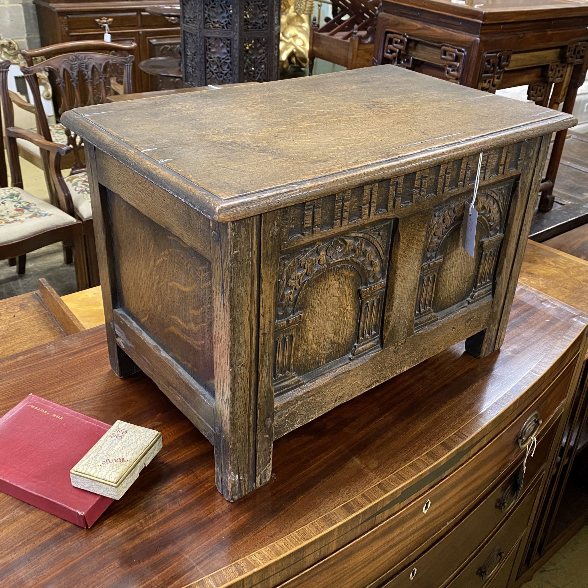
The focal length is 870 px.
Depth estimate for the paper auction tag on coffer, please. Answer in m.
Around 1.43 m.
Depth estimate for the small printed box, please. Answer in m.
Around 1.27 m.
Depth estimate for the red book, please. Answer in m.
Around 1.31 m.
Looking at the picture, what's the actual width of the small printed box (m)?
Around 0.08 m.
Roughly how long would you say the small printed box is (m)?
Around 0.14 m.
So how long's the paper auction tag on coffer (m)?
Around 0.09 m.
